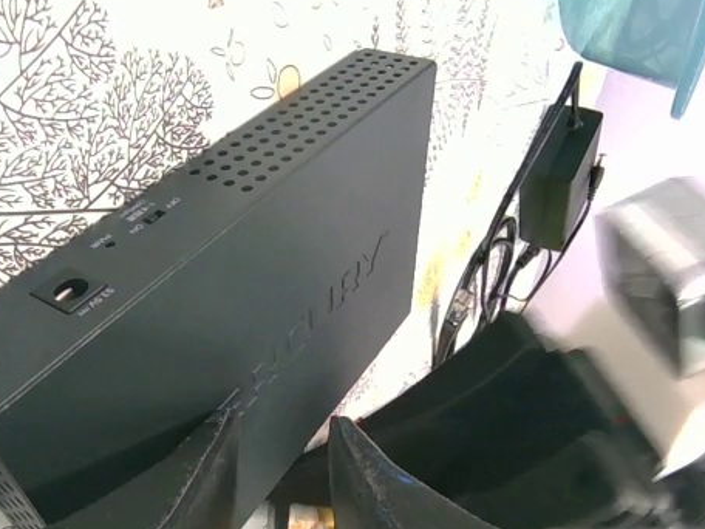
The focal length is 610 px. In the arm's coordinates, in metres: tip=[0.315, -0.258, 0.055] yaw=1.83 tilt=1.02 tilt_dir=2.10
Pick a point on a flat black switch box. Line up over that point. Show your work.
Flat black switch box: at (252, 240)
Where the gripper would land: (240, 409)
Error right in the picture ≈ 0.006 m
Error up in the picture ≈ 0.045 m
Picture right, in the arm's axes = (cos(yaw), sin(yaw)) = (cos(1.83), sin(1.83)) = (-0.256, 0.967)
Picture up, in the arm's axes = (-sin(yaw), cos(yaw)) = (-0.967, -0.256)
Move = error right * picture right + error up * picture up = 0.006 * (-0.256, 0.967) + 0.045 * (-0.967, -0.256) = (-0.045, -0.006) m
Goal = tip + move = (0.315, -0.258) + (-0.045, -0.006) = (0.270, -0.264) m
Distance to move = sqrt((-0.045)^2 + (-0.006)^2) = 0.045 m
Lined up already (within 0.02 m)? 0.045 >= 0.02, so no
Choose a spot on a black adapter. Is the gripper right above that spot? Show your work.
Black adapter: at (561, 170)
Where the gripper would land: (240, 409)
Error right in the picture ≈ 0.356 m
Error up in the picture ≈ -0.044 m (measured parallel to the ground, though from here the point appears above the landing spot)
Picture right, in the arm's axes = (cos(yaw), sin(yaw)) = (cos(1.83), sin(1.83)) = (-0.256, 0.967)
Picture up, in the arm's axes = (-sin(yaw), cos(yaw)) = (-0.967, -0.256)
Move = error right * picture right + error up * picture up = 0.356 * (-0.256, 0.967) + (-0.044) * (-0.967, -0.256) = (-0.049, 0.356) m
Goal = tip + move = (0.315, -0.258) + (-0.049, 0.356) = (0.266, 0.098) m
Distance to move = sqrt((-0.049)^2 + 0.356^2) = 0.359 m
Lined up (within 0.02 m)? 0.359 >= 0.02, so no
